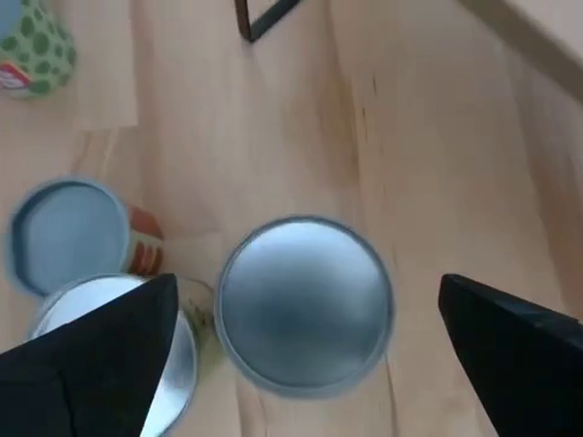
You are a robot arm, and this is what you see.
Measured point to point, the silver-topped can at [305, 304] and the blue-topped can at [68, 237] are 13 cm apart.
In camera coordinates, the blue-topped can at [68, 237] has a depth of 20 cm.
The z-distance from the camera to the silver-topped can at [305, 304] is 15 cm.
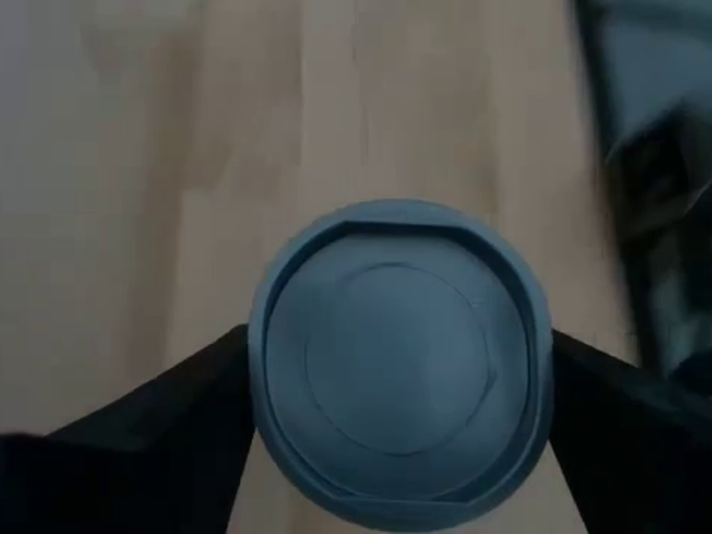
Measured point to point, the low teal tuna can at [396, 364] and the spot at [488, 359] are 2 cm apart.
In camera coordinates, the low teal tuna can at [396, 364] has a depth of 10 cm.
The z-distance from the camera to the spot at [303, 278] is 10 cm.
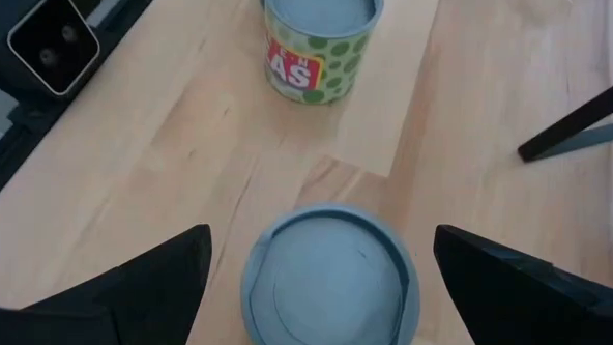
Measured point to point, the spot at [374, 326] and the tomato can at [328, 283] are 2 cm apart.
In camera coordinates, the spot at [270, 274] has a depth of 13 cm.
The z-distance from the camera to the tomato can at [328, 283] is 13 cm.
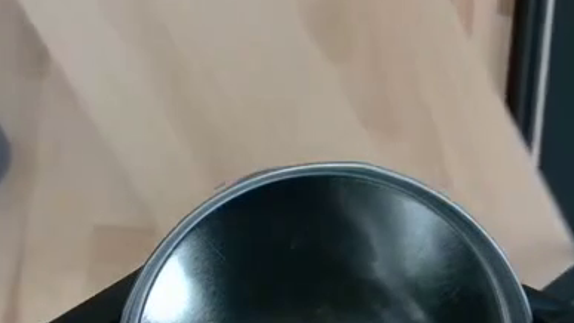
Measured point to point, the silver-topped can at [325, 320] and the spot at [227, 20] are 18 cm apart.
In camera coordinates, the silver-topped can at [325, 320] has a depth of 10 cm.
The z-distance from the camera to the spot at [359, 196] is 10 cm.
